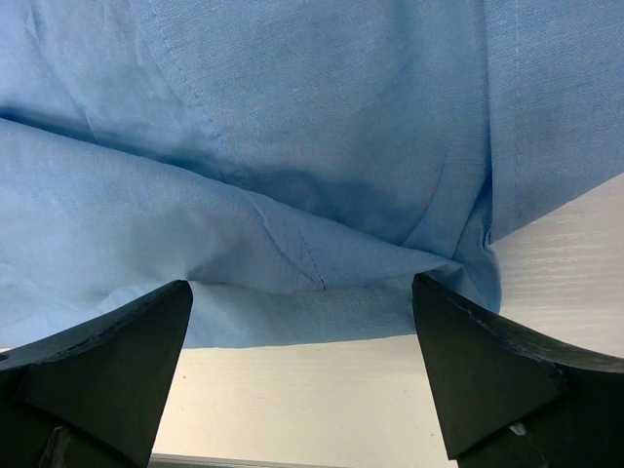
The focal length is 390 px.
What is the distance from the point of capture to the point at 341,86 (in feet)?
0.385

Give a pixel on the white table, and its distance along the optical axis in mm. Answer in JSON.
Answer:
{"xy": [322, 400], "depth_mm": 201}

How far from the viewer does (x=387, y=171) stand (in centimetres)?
12.8

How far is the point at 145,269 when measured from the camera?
0.540 feet

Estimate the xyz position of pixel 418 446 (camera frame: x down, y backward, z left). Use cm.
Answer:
(11.1, -20.3, -5.6)

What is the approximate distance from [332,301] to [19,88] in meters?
0.141

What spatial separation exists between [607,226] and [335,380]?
131 millimetres

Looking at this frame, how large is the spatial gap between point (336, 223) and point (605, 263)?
93 mm

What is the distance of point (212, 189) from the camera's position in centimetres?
13.8

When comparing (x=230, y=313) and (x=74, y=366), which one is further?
(x=230, y=313)

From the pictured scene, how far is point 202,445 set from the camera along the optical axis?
0.827 ft

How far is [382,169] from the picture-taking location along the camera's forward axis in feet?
0.420

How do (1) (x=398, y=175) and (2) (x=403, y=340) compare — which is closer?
(1) (x=398, y=175)

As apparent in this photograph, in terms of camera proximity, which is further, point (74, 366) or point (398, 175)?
point (398, 175)

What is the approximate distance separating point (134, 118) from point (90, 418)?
3.97 inches

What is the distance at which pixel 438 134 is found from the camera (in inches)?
4.65

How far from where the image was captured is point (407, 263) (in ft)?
0.439

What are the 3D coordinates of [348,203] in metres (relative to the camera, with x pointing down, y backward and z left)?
(-0.012, -0.138, -0.012)
